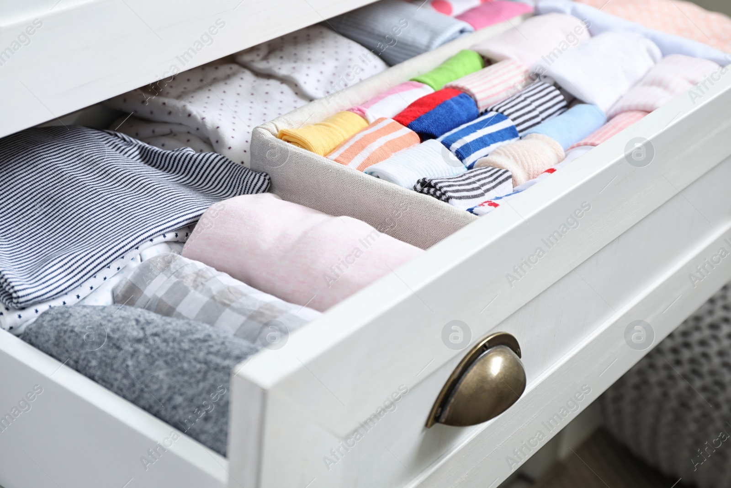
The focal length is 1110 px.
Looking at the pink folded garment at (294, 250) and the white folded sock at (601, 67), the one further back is the white folded sock.
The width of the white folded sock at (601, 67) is 6.6cm.
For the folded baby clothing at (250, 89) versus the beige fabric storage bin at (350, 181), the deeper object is the folded baby clothing.
